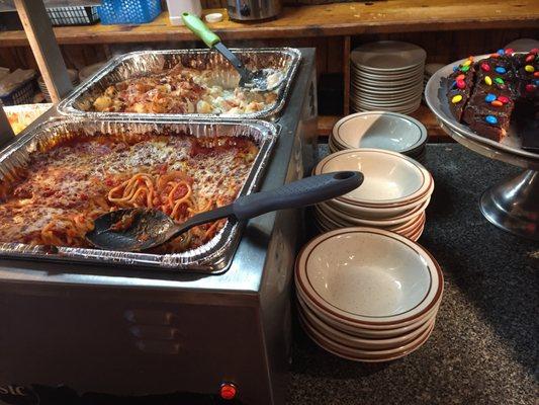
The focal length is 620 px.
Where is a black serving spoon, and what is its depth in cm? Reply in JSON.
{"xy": [242, 208], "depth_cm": 73.0}
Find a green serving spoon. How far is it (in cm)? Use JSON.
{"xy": [245, 74], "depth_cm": 117.1}
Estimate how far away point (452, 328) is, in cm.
87.3
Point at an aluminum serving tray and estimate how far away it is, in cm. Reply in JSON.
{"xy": [187, 60], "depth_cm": 126.8}
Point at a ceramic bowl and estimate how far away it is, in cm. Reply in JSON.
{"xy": [367, 331], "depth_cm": 78.0}
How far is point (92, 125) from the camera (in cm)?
100.9
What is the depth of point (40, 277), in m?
0.717
